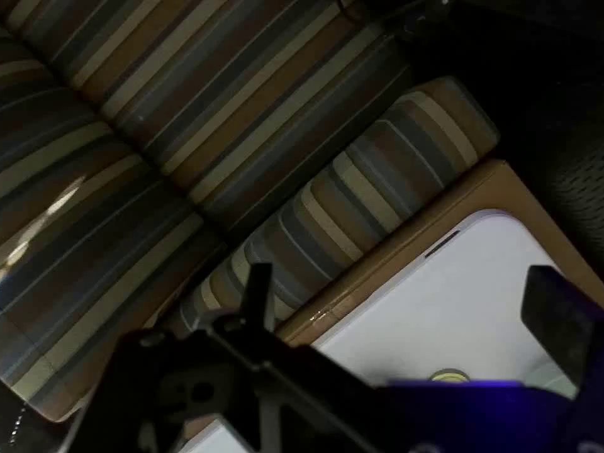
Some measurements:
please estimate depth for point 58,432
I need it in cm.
95.4
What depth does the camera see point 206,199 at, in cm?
86.1
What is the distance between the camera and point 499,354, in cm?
62.9
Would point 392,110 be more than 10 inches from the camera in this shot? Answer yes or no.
yes
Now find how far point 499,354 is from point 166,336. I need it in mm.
620
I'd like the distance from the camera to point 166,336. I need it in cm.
11.1
